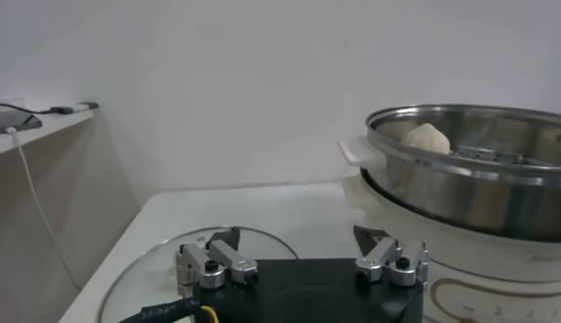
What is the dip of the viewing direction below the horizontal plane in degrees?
About 22 degrees
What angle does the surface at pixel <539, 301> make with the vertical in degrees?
About 7 degrees
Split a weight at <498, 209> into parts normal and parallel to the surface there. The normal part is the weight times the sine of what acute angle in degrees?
About 2 degrees
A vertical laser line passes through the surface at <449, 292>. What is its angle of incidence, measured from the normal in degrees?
About 85 degrees
